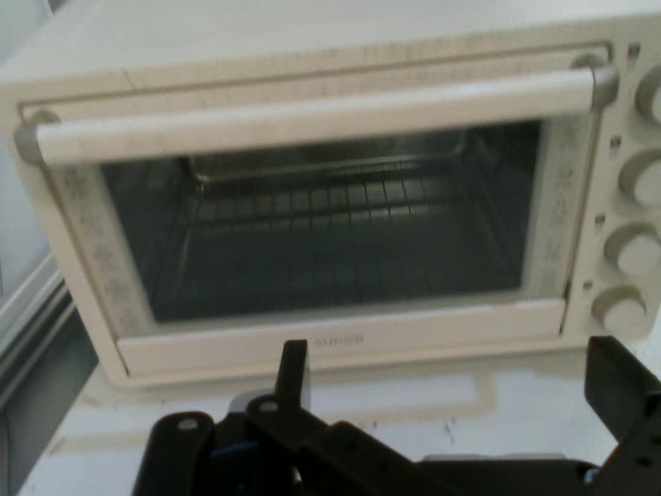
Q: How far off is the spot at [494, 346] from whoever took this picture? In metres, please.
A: It's about 0.52m away.
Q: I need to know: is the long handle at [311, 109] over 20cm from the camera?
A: yes
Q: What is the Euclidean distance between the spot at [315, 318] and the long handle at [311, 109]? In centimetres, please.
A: 19cm or so.
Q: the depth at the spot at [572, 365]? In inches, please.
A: Looks like 21in.
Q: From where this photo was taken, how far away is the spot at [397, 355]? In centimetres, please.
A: I'd estimate 53cm.
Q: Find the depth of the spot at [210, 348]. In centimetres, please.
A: I'd estimate 52cm.
